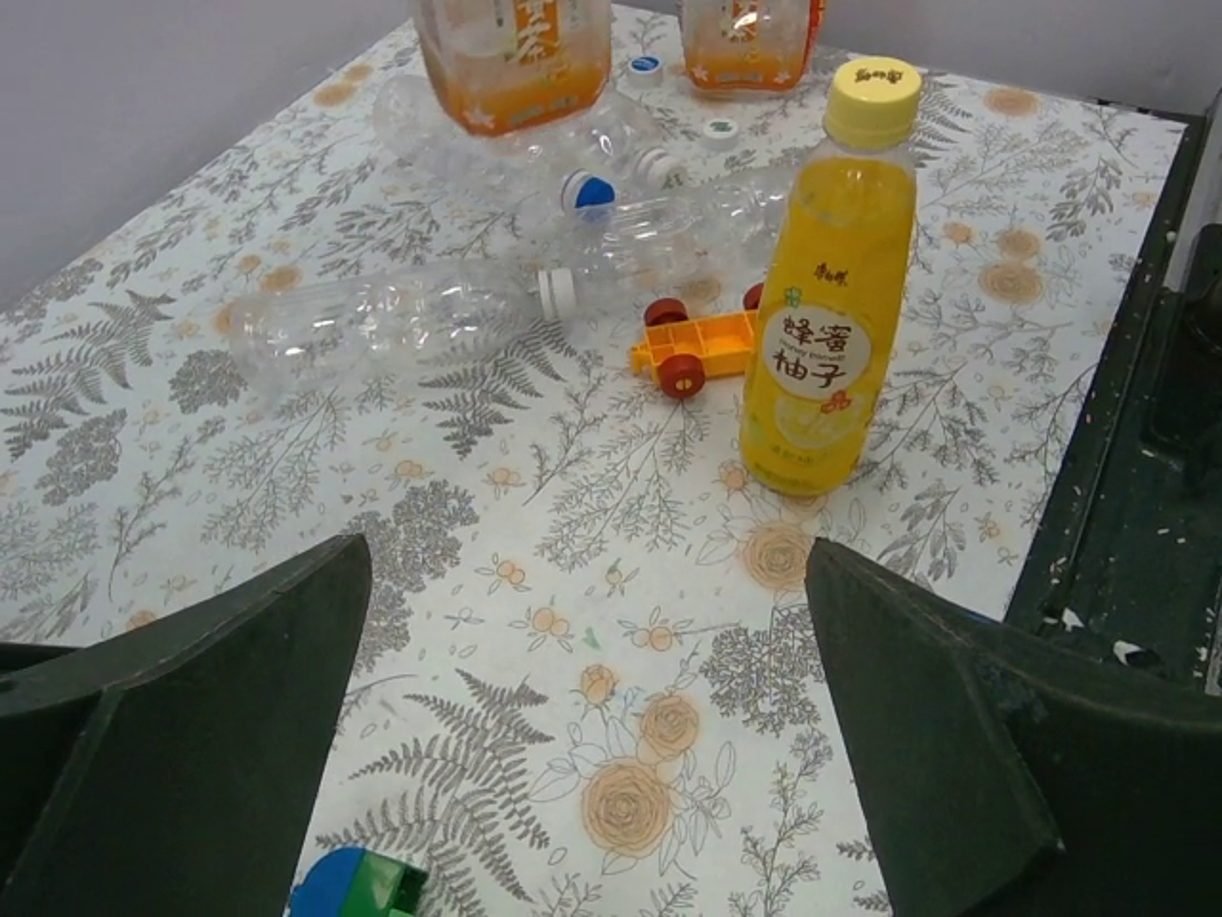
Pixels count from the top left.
| gripper opening for the yellow bottle seen at (x=833, y=287) | 5.3 cm |
| distance between the white cap seen at (x=558, y=295) and the yellow bottle seen at (x=833, y=287) | 20.5 cm |
| depth order the yellow bottle seen at (x=833, y=287) vs the white cap seen at (x=558, y=295) - farther | the white cap |
